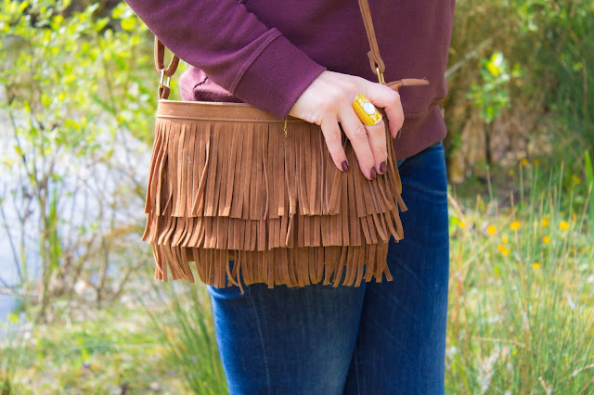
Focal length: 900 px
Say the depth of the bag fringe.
Close to 35.6in.
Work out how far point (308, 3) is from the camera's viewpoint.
It's roughly 34.9in from the lens.
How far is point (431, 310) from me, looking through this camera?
41.2in, roughly.
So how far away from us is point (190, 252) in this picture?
It's about 36.3in away.
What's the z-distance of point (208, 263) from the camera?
Around 36.1in.
